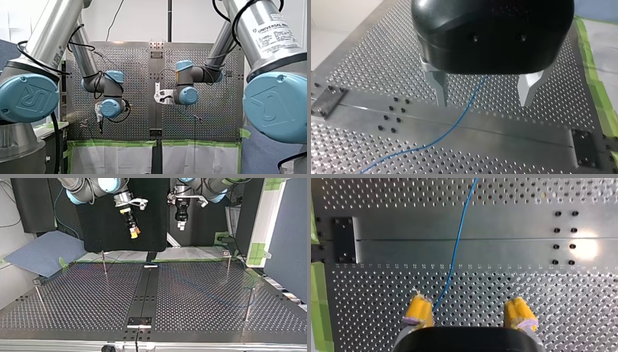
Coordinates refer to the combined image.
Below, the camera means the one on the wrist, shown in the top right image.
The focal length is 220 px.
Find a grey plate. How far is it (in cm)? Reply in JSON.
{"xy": [329, 99], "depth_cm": 54.1}
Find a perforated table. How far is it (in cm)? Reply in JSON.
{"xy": [383, 62], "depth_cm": 66.2}
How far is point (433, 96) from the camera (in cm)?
58.3
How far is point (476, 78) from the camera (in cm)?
64.9
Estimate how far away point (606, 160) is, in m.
0.499
